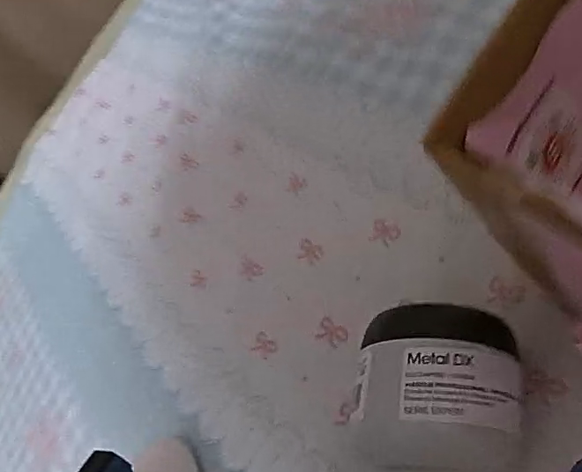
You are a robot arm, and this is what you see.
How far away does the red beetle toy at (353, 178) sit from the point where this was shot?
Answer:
Not visible.
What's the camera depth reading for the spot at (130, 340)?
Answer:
About 31.2 centimetres.
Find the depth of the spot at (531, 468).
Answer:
About 15.9 centimetres.
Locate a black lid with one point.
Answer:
(442, 323)
